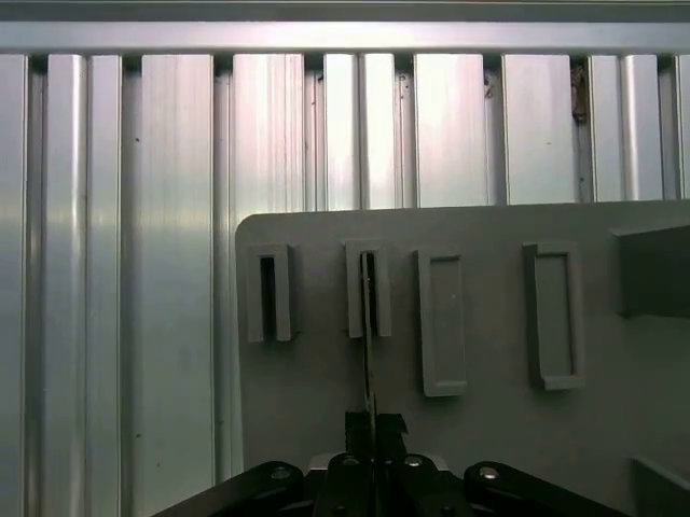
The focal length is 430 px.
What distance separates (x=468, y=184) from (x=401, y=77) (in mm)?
57

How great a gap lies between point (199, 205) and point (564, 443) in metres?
0.18

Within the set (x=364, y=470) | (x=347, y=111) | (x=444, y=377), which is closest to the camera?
(x=364, y=470)

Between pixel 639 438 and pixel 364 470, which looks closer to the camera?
pixel 364 470

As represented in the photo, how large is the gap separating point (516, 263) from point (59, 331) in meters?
0.20

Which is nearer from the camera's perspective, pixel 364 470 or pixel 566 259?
pixel 364 470

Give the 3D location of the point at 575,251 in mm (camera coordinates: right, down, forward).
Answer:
(92, -5, 168)

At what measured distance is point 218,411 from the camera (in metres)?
0.18

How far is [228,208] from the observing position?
0.18 meters

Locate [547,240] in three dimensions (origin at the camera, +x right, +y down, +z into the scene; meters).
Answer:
(0.085, -0.010, 0.176)

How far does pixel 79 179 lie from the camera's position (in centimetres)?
18.3

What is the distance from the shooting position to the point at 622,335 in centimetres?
17.8

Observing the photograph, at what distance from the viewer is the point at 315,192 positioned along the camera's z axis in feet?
0.61

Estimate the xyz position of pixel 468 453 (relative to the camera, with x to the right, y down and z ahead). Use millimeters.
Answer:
(51, 78, 174)

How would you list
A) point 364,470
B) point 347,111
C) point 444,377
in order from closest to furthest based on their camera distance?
point 364,470, point 444,377, point 347,111

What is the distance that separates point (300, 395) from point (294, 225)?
70 millimetres

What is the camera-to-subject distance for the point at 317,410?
17.4 centimetres

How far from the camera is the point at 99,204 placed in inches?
7.20

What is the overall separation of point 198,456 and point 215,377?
3.4 cm

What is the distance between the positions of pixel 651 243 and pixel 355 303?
11.3cm

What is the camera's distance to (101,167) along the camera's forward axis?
18.4cm

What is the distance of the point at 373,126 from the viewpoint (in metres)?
0.19
